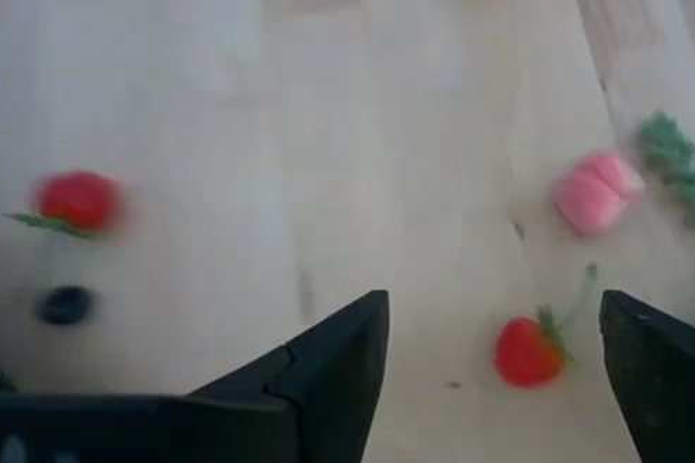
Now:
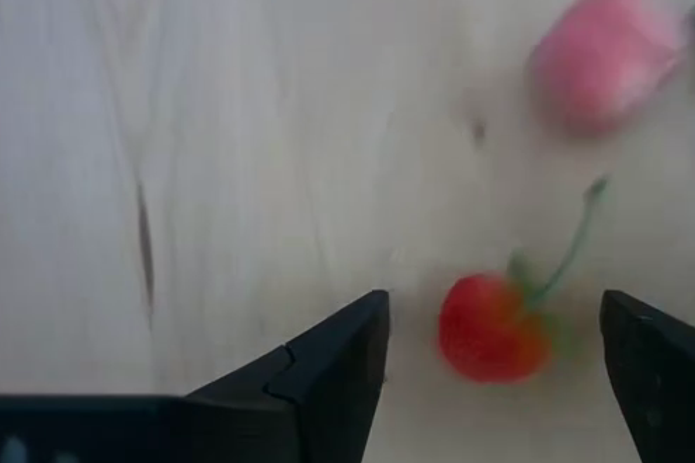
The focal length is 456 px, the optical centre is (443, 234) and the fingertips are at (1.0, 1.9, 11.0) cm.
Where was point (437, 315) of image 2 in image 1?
[495, 342]
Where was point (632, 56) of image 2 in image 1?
[614, 193]
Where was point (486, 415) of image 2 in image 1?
[522, 411]
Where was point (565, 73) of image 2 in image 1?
[573, 199]
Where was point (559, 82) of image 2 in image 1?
[569, 204]
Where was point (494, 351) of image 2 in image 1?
[532, 364]
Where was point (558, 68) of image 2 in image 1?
[569, 196]
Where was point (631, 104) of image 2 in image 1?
[613, 220]
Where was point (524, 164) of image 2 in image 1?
[547, 251]
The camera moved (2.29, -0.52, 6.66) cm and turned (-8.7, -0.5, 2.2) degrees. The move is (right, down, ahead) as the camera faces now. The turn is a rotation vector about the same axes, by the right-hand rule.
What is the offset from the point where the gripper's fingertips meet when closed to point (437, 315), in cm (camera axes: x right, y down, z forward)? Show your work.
In image 1: (495, 342)
Lens distortion: small
With the camera's turn undone = (495, 342) rotated by (8.7, 0.5, -2.2) degrees = (500, 269)
Shift in x = 500 - 437 = 63 px
Pixels from centre = 500 - 443 = 57 px
Depth = (focal length * move right - pixels from centre * move ahead) / shift = (456 * 2.29 - 57 * 6.66) / 63 = (1044.24 - 379.62) / 63 = 664.62 / 63 = 10.5 cm
Right of the camera = (x - centre x) * depth / focal length = (437 - 443) * 10.5 / 456 = -0.1 cm
Down from the camera = (y - centre y) * depth / focal length = (315 - 234) * 10.5 / 456 = 1.9 cm
From the fingertips = (right, down, depth) - fingertips = (-0.1, 1.9, 10.5) - (1.0, 1.9, 11.0) = (-1.1, 0.0, -0.5) cm
Between the fingers? yes
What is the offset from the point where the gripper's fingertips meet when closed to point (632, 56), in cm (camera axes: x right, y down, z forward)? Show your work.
In image 1: (614, 193)
Lens distortion: small
With the camera's turn undone = (614, 193) rotated by (8.7, 0.5, -2.2) degrees = (620, 115)
Shift in y = 115 - 56 = 59 px
Pixels from centre = 115 - 234 = -119 px
Depth = (focal length * move down - pixels from centre * move ahead) / shift = (456 * (-0.52) - (-119) * 6.66) / 59 = (-237.12 - (-792.54)) / 59 = 555.42 / 59 = 9.4 cm
Right of the camera = (x - centre x) * depth / focal length = (632 - 443) * 9.4 / 456 = 3.9 cm
Down from the camera = (y - centre y) * depth / focal length = (56 - 234) * 9.4 / 456 = -3.7 cm
From the fingertips = (right, down, depth) - fingertips = (3.9, -3.7, 9.4) - (1.0, 1.9, 11.0) = (2.9, -5.6, -1.6) cm
Between the fingers? no
